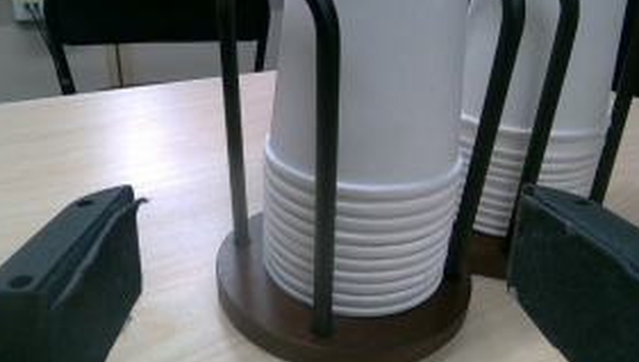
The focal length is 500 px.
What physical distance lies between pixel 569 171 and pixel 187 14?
90.7 cm

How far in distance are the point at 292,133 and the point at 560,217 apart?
102mm

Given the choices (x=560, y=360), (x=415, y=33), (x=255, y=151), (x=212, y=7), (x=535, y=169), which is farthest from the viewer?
(x=212, y=7)

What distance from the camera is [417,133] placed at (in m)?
0.160

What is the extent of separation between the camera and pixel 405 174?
16.3cm

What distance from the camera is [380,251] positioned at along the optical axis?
172 millimetres

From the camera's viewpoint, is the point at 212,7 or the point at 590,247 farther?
the point at 212,7

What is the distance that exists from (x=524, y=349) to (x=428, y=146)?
0.089m

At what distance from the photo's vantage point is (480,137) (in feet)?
0.591

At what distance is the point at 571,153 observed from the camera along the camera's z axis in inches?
8.76

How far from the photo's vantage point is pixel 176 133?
0.378 m

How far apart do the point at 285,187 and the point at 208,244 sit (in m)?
0.086

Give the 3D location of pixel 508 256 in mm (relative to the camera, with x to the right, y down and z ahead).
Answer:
(83, 33, 228)

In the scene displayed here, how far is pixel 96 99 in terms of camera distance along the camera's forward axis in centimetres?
44.8

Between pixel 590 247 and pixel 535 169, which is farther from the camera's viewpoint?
pixel 535 169

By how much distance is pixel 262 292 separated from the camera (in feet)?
0.631

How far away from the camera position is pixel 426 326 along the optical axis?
18.2 centimetres

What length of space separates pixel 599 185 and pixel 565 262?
7.90 inches

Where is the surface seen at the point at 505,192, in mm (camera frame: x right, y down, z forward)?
(84, 5, 231)

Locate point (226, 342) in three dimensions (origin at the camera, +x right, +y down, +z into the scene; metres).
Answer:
(-0.035, 0.061, 0.183)

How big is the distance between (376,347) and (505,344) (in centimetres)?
5.4

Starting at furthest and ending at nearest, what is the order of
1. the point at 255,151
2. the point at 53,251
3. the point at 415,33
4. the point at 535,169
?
the point at 255,151 > the point at 535,169 > the point at 415,33 > the point at 53,251
